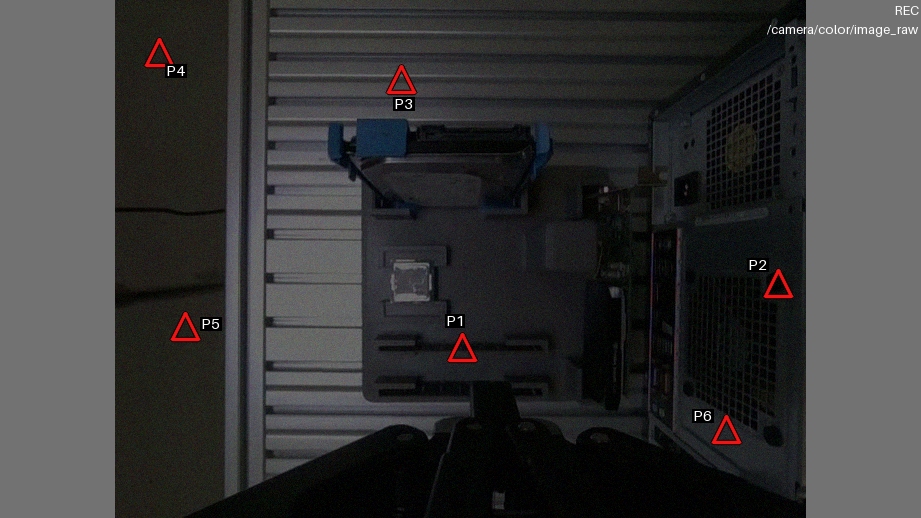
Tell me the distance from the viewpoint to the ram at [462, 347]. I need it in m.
0.369 metres
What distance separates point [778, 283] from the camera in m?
0.222 metres
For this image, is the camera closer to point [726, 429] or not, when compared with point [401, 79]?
yes
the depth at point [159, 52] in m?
1.186 metres
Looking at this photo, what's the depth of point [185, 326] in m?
1.208 metres
